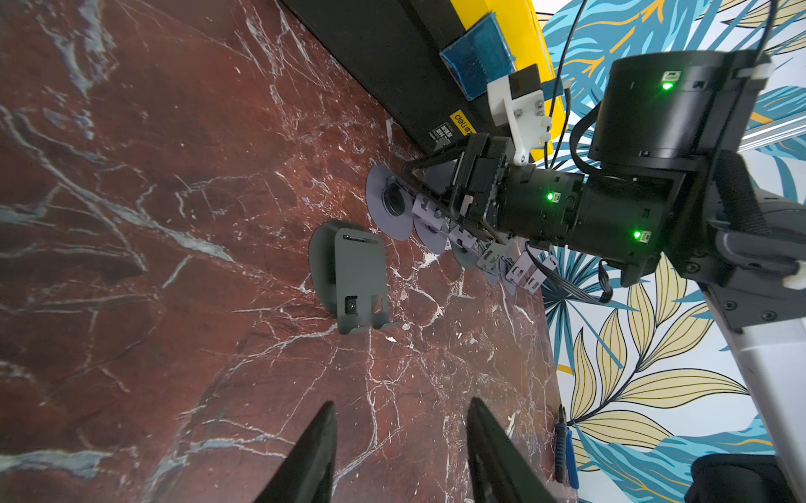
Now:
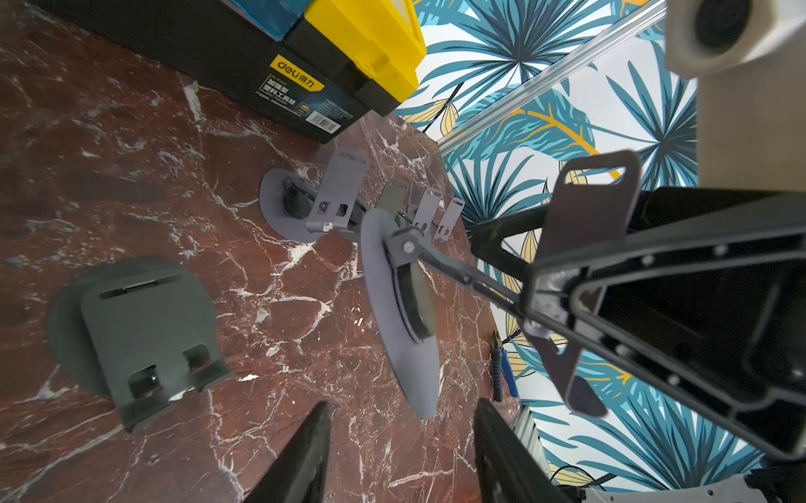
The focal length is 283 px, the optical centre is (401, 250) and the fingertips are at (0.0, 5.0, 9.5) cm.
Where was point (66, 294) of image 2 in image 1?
[320, 230]
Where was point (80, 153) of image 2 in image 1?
[338, 147]
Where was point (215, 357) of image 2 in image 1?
[385, 309]
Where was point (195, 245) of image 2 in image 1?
[377, 226]
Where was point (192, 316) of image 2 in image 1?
[378, 273]
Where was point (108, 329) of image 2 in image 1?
[342, 259]
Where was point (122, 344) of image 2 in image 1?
[346, 273]
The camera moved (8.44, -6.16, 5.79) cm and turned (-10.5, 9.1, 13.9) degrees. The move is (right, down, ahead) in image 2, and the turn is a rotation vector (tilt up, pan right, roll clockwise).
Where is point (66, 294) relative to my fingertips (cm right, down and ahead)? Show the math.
Same point in image 1: (320, 230)
Lens distortion: small
Without the rotation = (320, 230) rotated by (10.5, -9.1, -13.9) degrees = (257, 202)
Parallax in x = 257 - 66 = 191 px
Pixels from centre = 257 - 401 = -144 px
Depth = (focal length × move right - pixels from centre × move ahead) / parallax = (283 × 8.44 - (-144) × 5.79) / 191 = (2388.52 - (-833.76)) / 191 = 3222.28 / 191 = 16.9 cm
Right of the camera ≈ -20.1 cm
Down from the camera ≈ 2.5 cm
Offset = (right, down, depth) - fingertips = (-20.1, 2.5, 16.9) - (0.0, 5.0, 9.5) = (-20.1, -2.5, 7.4) cm
Between the fingers? no
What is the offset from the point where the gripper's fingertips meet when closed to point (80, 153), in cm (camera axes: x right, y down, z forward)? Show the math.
Same point in image 1: (338, 147)
Lens distortion: small
Without the rotation = (338, 147) rotated by (10.5, -9.1, -13.9) degrees = (247, 103)
Parallax in x = 247 - 80 = 167 px
Pixels from centre = 247 - 401 = -154 px
Depth = (focal length × move right - pixels from centre × move ahead) / parallax = (283 × 8.44 - (-154) × 5.79) / 167 = (2388.52 - (-891.66)) / 167 = 3280.18 / 167 = 19.6 cm
Right of the camera ≈ -22.3 cm
Down from the camera ≈ -6.3 cm
Offset = (right, down, depth) - fingertips = (-22.3, -6.3, 19.6) - (0.0, 5.0, 9.5) = (-22.3, -11.3, 10.1) cm
Between the fingers? no
